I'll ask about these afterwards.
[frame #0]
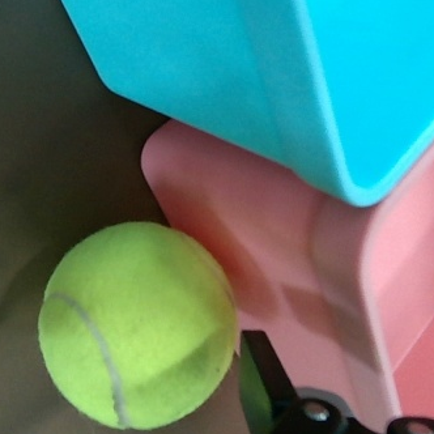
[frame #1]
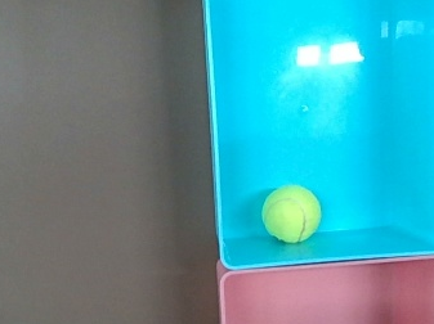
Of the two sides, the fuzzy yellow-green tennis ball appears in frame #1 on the right.
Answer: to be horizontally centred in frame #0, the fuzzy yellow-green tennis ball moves right.
